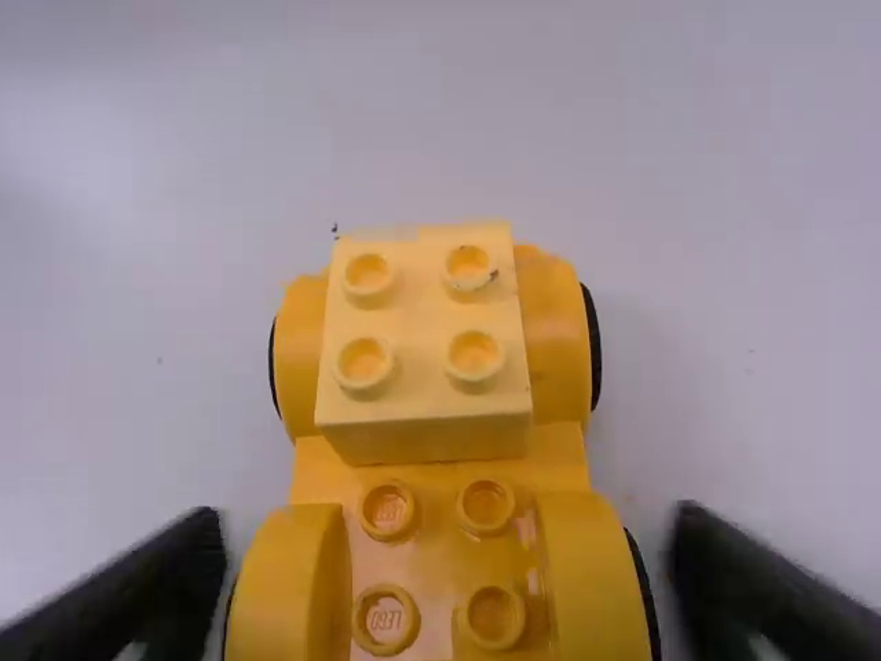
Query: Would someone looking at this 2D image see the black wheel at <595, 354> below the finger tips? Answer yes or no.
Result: No.
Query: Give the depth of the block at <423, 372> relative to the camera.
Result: 7.9 centimeters.
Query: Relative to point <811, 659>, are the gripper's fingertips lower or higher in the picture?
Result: Higher.
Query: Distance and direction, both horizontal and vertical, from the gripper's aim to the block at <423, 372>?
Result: 0.3 centimeters left, 3.4 centimeters up.
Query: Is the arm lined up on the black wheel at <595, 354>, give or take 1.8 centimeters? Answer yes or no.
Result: No.
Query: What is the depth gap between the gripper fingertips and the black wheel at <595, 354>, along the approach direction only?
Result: 1.6 centimeters.
